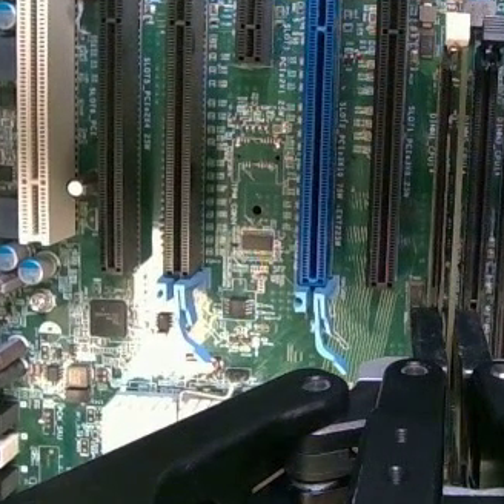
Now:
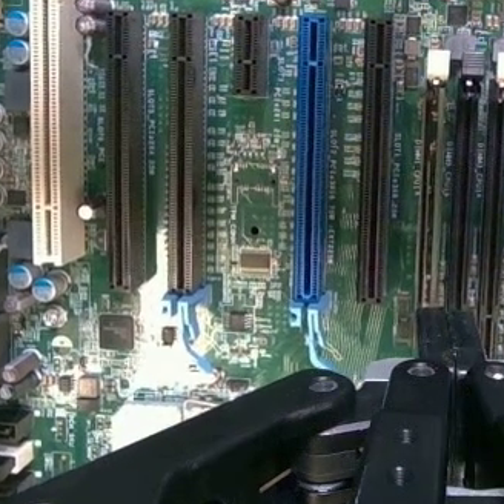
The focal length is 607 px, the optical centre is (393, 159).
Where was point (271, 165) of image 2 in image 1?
[275, 139]
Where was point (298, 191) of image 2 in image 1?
[305, 167]
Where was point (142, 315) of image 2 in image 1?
[135, 300]
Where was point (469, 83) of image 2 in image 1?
[489, 52]
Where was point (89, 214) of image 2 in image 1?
[80, 190]
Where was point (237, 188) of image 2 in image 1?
[238, 164]
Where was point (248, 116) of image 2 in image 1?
[251, 86]
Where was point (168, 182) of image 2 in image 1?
[164, 157]
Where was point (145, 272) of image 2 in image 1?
[139, 254]
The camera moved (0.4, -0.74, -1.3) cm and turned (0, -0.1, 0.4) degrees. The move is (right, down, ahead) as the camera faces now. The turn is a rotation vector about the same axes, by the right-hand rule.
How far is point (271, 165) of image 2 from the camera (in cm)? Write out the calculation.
Match in image 1: (275, 139)
Lens distortion: small
With the camera's turn undone = (275, 139) rotated by (0, 0.1, -0.4) degrees = (276, 140)
Shift in y = 140 - 165 = -25 px
Pixels from centre = 140 - 159 = -19 px
Depth = (focal length * move down - pixels from centre * move ahead) / shift = (607 * (-0.74) - (-19) * (-1.3)) / (-25) = (-449.18 - 24.7) / (-25) = -473.88 / (-25) = 19.0 cm
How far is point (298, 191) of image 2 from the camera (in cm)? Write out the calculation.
Match in image 1: (305, 167)
Lens distortion: small
With the camera's turn undone = (305, 167) rotated by (0, 0.1, -0.4) degrees = (306, 168)
Shift in y = 168 - 191 = -23 px
Pixels from centre = 168 - 159 = 9 px
Depth = (focal length * move down - pixels from centre * move ahead) / shift = (607 * (-0.74) - 9 * (-1.3)) / (-23) = (-449.18 - (-11.7)) / (-23) = -437.48 / (-23) = 19.0 cm
